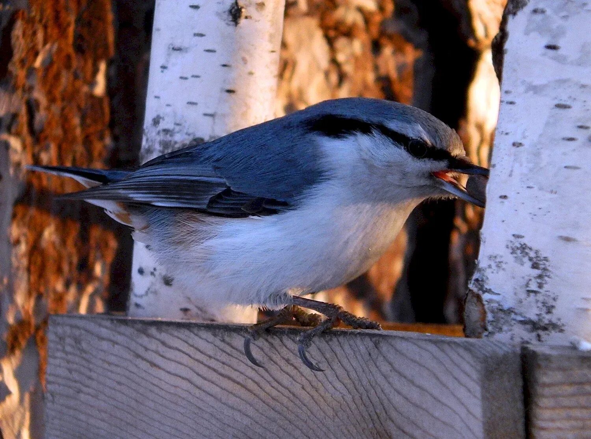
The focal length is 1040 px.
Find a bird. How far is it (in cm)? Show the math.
Position in the image: (283, 204)
Edge pixels: (64, 197), (485, 168)
Size in the image = √((485 - 64)² + (197 - 168)²) = 422 px
Real size ≈ 12.4 cm
Distance from the camera = focal length × real size / size in the image = 1040 × 12.4 / 422 = 30.6 cm
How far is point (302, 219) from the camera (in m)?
0.291
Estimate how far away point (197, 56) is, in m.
0.337
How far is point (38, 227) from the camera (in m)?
0.393
